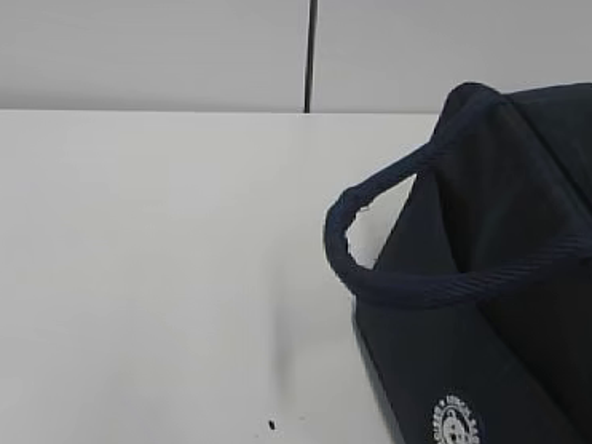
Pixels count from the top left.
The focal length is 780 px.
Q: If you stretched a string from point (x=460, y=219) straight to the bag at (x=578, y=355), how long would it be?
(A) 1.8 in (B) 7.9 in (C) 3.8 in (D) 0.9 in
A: (C) 3.8 in
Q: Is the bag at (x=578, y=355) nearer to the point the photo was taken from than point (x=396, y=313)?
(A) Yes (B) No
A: (A) Yes
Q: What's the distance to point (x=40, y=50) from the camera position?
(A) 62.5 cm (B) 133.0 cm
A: (A) 62.5 cm
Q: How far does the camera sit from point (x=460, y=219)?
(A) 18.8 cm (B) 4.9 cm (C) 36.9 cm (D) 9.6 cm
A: (C) 36.9 cm
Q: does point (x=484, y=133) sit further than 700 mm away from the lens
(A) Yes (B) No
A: (B) No
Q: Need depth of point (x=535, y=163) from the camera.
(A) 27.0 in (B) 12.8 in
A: (B) 12.8 in
